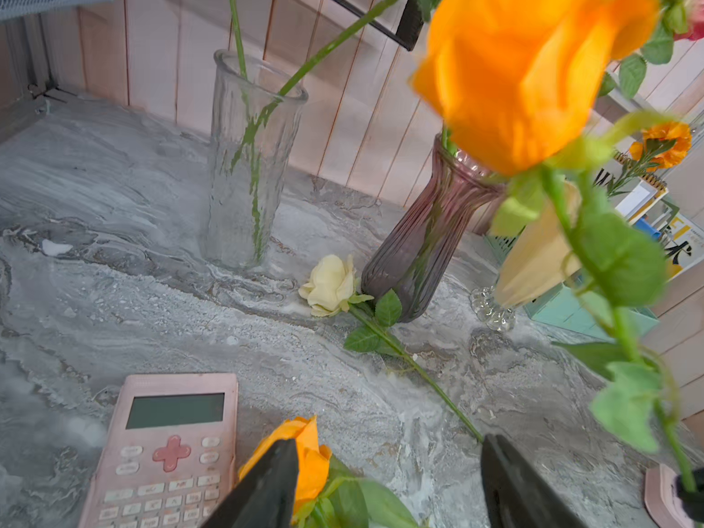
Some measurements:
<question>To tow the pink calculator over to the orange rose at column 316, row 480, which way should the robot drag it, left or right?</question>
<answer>Right</answer>
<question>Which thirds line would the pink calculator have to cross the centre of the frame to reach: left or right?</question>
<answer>Right</answer>
